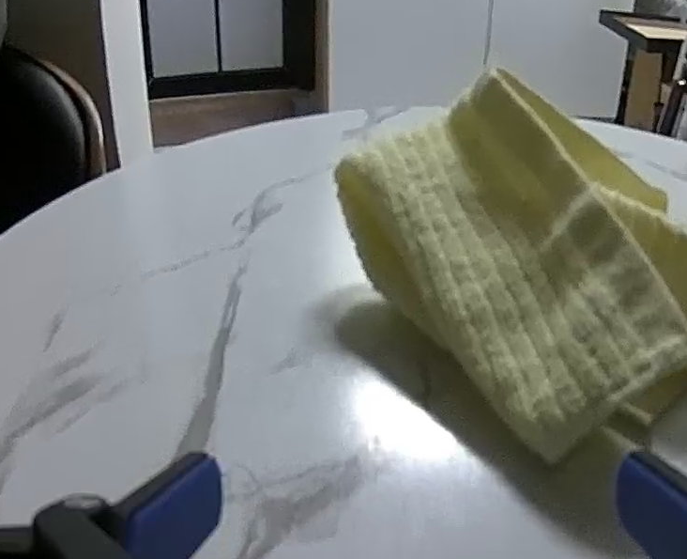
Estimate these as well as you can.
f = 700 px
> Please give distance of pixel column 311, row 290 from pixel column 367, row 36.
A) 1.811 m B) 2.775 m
A)
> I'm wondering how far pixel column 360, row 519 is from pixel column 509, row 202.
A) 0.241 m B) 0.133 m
B)
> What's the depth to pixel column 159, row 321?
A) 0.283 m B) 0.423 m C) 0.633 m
A)
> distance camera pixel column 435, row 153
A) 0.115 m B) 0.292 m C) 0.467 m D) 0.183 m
B)
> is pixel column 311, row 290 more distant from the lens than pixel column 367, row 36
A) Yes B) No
B)
